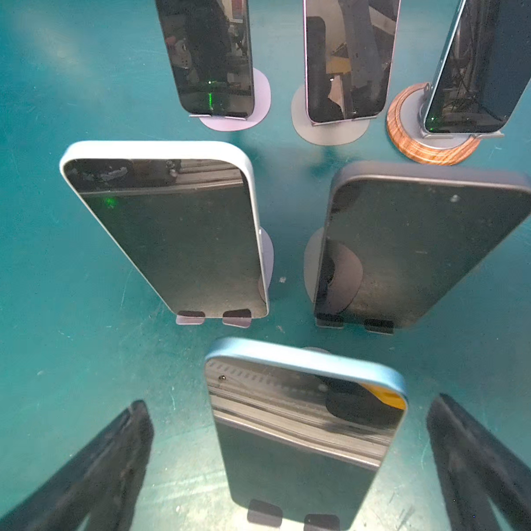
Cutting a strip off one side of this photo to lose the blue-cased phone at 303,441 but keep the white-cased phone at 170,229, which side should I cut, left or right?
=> right
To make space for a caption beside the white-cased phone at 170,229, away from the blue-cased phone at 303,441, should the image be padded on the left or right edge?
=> left
